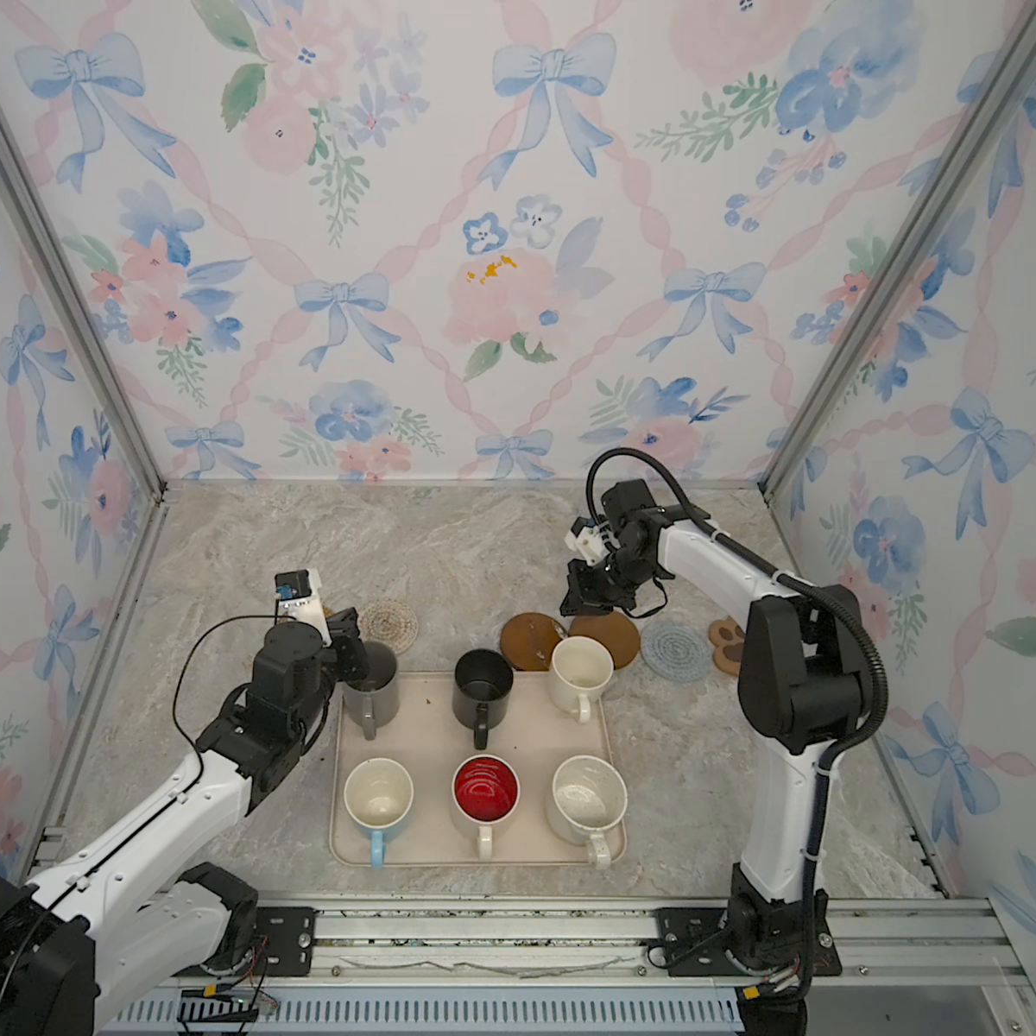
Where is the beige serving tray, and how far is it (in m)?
(536, 735), 0.918 m
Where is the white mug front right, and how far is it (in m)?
(588, 794), 0.853 m
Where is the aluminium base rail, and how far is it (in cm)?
(408, 969), 74.4 cm
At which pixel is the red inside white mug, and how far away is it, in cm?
(486, 787), 85.4 cm
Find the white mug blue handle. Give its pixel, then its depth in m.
(378, 794), 0.844 m
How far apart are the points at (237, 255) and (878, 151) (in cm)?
85.7
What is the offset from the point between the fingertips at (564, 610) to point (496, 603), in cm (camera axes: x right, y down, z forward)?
-9.4, -0.6, 7.9
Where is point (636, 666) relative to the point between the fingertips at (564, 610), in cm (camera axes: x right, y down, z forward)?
11.3, 8.7, 0.5
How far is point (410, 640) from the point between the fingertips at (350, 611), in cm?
20.5
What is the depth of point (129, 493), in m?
1.192
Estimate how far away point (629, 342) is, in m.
1.040
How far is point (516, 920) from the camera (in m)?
0.783
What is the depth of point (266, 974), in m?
0.733
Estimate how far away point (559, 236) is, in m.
0.914
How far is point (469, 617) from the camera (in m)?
1.048
